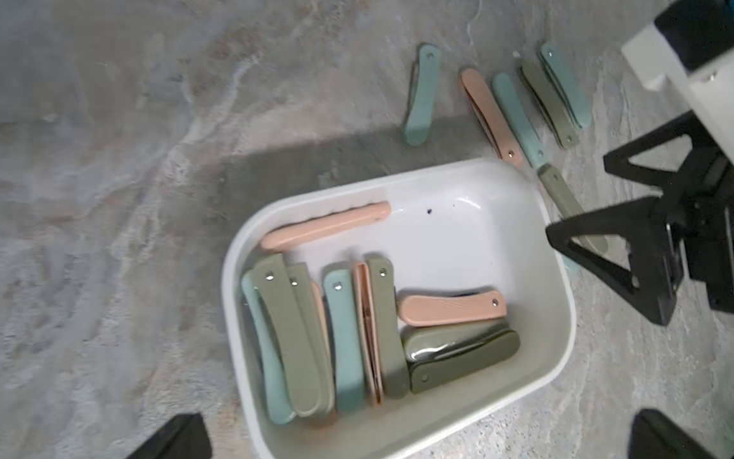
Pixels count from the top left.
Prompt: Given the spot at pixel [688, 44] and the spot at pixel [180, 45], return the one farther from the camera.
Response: spot at pixel [180, 45]

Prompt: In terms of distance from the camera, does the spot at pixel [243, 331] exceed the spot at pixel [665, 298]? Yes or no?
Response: Yes.

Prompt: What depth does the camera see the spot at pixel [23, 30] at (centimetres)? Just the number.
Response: 31.2

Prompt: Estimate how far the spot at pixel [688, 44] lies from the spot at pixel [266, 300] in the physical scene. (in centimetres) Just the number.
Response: 28.1

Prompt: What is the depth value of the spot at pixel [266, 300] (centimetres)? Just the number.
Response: 30.3

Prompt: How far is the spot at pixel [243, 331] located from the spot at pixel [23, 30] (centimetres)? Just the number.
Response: 24.7

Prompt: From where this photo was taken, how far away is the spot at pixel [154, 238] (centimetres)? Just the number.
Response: 31.7

